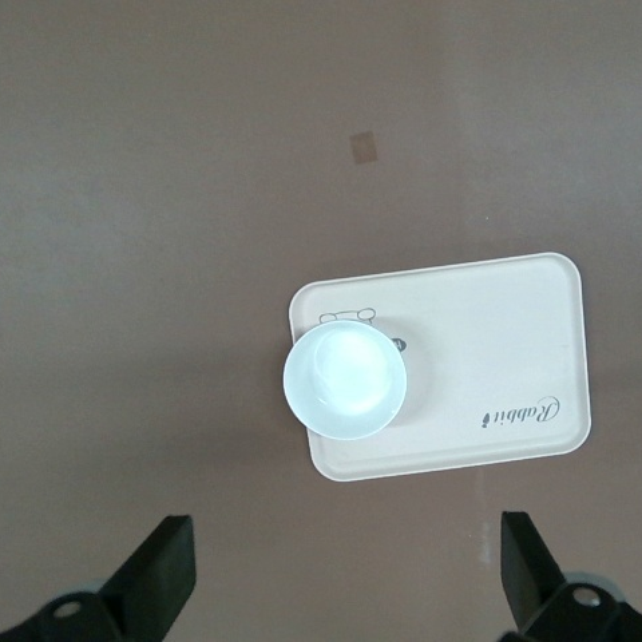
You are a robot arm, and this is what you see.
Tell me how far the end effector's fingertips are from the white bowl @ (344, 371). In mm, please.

379 mm.

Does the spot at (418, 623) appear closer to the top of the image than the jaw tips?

No.

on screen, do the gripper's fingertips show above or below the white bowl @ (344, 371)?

Below.

